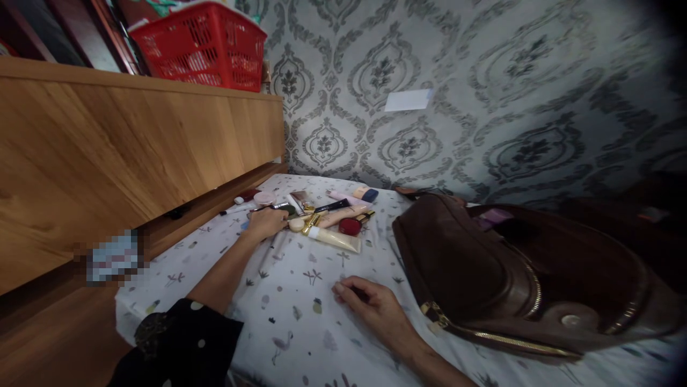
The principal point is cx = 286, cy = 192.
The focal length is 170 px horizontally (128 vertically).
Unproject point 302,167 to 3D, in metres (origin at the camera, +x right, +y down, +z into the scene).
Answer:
(0.089, -0.186, 0.932)

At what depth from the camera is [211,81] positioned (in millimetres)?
511

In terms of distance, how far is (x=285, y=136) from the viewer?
0.86 meters

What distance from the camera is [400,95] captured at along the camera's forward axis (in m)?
0.61

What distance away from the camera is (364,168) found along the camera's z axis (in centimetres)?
82.6

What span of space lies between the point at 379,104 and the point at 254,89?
472 mm

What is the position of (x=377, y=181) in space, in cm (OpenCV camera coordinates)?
(45.8, -8.0, 85.2)

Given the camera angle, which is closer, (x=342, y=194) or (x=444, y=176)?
(x=342, y=194)

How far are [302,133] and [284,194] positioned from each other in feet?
1.44

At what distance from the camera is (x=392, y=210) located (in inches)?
20.80

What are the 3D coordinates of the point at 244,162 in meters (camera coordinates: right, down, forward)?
(-0.153, -0.150, 0.620)

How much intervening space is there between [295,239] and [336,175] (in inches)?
23.29

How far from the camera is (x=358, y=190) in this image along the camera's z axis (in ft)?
1.86

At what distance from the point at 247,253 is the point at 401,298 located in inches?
11.17

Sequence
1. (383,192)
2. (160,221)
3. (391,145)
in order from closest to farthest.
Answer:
(160,221)
(383,192)
(391,145)

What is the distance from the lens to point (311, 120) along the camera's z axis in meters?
0.77

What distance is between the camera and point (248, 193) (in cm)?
63.5

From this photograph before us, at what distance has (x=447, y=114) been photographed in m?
0.61

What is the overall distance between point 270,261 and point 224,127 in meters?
0.49

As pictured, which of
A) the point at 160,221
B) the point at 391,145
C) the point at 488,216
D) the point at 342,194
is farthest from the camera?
the point at 391,145

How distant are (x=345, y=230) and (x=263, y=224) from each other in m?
0.21

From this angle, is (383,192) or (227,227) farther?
(383,192)

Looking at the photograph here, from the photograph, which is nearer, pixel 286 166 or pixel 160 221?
pixel 160 221
